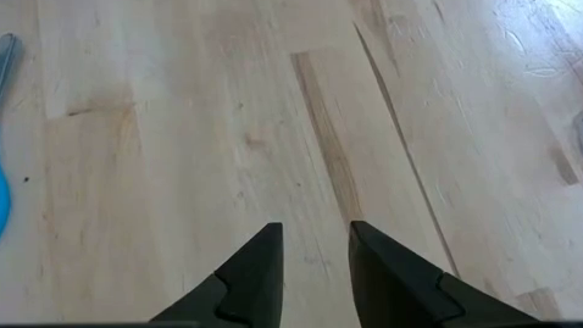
1. Report the depth value at the spot at pixel (x=140, y=88).
211 mm.
2. please estimate depth for the spot at pixel (x=415, y=99)
223 mm.
3. So how far away from us is the spot at pixel (x=105, y=212) in this picture?
185 mm.
4. distance camera the spot at pixel (x=183, y=26)
228 mm.
5. The spot at pixel (x=292, y=171) is less than 88 mm from camera, true?
No.
6. Work out how far the spot at pixel (x=116, y=209) is from the camera's viewpoint.
186 mm.
7. Estimate the distance between the camera and the spot at pixel (x=449, y=227).
197 mm.
8. Find the real distance, not the image one, between the spot at pixel (x=415, y=99) and the spot at pixel (x=449, y=227).
73 mm.
